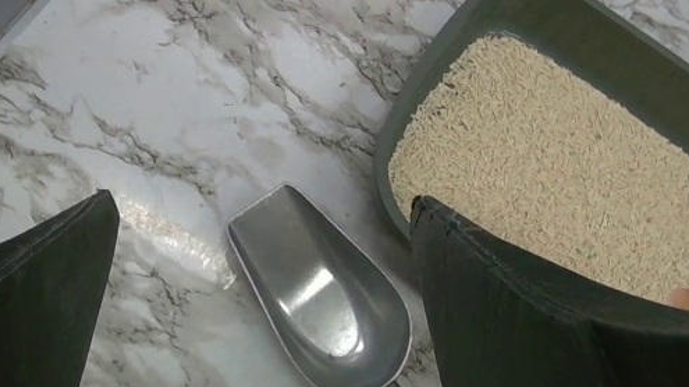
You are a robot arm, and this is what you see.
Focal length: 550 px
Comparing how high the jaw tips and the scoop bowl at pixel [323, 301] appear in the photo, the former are higher.
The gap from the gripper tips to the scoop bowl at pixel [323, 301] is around 24.5 centimetres.
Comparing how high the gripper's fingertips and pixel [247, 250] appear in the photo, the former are higher.
